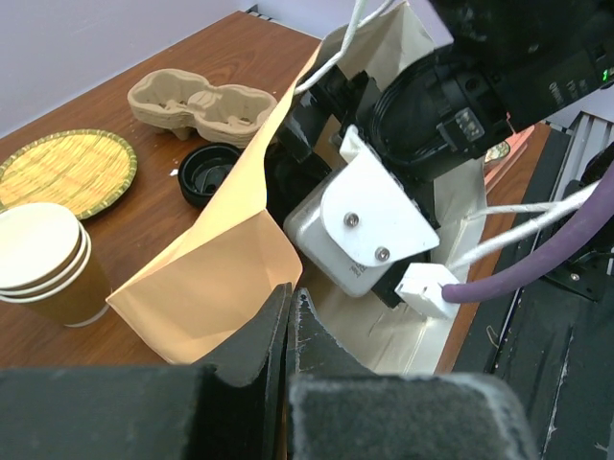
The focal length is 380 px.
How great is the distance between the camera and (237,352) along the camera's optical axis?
8.4cm

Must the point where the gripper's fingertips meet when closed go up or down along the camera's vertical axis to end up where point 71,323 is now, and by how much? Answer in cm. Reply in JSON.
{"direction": "down", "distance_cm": 6.9}

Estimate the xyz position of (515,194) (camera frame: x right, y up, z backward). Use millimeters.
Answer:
(297, 57, -544)

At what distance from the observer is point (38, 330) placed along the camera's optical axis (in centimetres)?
39.1

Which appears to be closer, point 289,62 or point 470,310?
point 470,310

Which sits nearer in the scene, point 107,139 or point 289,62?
point 107,139

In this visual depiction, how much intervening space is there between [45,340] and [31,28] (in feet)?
1.49

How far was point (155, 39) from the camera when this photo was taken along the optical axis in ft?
2.34

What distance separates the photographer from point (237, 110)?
1.863ft

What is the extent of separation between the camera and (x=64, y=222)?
334 mm

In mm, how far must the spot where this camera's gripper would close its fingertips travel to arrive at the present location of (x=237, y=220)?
37

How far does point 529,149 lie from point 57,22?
765mm

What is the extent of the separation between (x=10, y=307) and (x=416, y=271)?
0.46 m

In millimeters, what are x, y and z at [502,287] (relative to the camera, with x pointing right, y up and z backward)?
(59, -17, -117)

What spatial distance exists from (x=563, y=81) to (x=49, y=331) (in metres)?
0.48

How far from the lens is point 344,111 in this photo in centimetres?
21.9

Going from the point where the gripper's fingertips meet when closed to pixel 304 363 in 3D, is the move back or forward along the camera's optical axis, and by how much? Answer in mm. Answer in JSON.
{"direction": "back", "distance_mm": 72}

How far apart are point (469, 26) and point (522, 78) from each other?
0.04m

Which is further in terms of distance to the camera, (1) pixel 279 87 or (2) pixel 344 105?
(1) pixel 279 87

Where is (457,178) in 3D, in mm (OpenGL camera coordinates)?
(90, 34, -234)

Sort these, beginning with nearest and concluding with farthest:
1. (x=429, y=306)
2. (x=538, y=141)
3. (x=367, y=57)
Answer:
(x=429, y=306)
(x=367, y=57)
(x=538, y=141)

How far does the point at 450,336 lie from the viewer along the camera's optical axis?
1.351 ft

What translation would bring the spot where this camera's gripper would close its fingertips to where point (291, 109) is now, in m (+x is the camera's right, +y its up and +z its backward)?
(-0.003, 0.086, -0.038)

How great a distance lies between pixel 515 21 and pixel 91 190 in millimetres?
518

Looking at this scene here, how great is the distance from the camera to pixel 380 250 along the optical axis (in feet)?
0.47

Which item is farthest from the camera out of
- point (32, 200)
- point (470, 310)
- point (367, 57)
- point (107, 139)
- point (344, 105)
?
point (107, 139)

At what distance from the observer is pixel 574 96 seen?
0.540 feet
